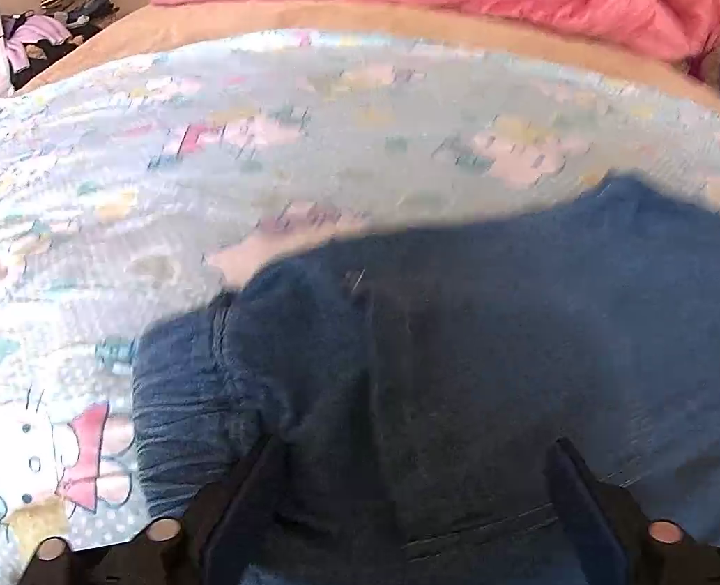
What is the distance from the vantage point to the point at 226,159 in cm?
28.7

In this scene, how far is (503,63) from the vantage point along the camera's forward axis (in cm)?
45.7

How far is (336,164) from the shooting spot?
0.279m

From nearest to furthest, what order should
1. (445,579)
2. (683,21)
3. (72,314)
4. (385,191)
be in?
1. (445,579)
2. (72,314)
3. (385,191)
4. (683,21)

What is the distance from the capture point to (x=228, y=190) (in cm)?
26.1

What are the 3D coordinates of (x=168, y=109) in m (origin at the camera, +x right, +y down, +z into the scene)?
(-0.189, -0.179, 0.361)

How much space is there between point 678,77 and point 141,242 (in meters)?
0.988

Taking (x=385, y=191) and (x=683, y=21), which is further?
(x=683, y=21)

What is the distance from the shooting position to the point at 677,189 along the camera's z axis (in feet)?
0.923

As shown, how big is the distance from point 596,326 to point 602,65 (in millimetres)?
626

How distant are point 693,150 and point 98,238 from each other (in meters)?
0.547

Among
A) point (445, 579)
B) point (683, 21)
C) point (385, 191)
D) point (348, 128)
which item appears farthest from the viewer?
point (683, 21)

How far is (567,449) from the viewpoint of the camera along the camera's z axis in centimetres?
9.4

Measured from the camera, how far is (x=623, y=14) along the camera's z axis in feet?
2.064

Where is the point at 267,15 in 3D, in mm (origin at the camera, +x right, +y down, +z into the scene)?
(-190, -527, 681)

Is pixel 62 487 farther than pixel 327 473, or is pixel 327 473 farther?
pixel 62 487

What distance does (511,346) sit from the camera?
5.74 inches

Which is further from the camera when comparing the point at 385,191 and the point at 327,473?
the point at 385,191

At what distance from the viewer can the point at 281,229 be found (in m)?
0.231

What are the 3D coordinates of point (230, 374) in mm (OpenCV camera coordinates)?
(-38, 23, 120)

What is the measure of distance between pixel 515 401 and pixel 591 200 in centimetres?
14.4

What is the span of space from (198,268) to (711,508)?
0.258m

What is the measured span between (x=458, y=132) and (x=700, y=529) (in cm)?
30.3
